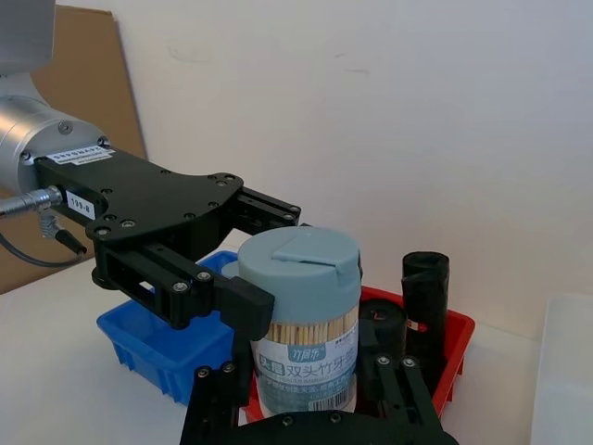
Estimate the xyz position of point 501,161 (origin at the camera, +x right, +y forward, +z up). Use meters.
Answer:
(0.251, 0.440, 0.075)

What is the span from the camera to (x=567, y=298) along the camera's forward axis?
0.38 metres

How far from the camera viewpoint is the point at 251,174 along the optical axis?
0.71m

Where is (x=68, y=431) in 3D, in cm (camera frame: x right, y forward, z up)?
(-25.6, 40.9, -23.6)

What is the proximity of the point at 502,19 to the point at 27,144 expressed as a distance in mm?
457

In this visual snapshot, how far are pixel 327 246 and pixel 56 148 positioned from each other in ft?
0.54

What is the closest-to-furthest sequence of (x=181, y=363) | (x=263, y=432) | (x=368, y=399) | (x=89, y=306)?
1. (x=263, y=432)
2. (x=368, y=399)
3. (x=181, y=363)
4. (x=89, y=306)

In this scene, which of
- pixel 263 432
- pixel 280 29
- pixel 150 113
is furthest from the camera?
pixel 150 113

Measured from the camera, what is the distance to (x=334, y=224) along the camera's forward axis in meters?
0.62

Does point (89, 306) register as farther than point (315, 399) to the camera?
Yes

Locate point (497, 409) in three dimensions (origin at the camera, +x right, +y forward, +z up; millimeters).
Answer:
(221, 395, -204)

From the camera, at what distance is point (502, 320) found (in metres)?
0.51

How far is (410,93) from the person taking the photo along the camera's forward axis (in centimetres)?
47.9

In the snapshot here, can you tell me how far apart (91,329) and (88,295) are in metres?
0.12

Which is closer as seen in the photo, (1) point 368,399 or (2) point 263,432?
(2) point 263,432

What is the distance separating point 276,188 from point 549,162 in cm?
42.2

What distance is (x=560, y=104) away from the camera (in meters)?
0.39

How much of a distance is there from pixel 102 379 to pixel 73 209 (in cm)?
38.6

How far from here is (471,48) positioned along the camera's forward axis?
42.1 centimetres

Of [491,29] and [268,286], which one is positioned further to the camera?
[491,29]

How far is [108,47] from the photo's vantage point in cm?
78.4

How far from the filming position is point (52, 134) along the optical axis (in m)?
0.20

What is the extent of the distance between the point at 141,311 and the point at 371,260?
0.36 metres
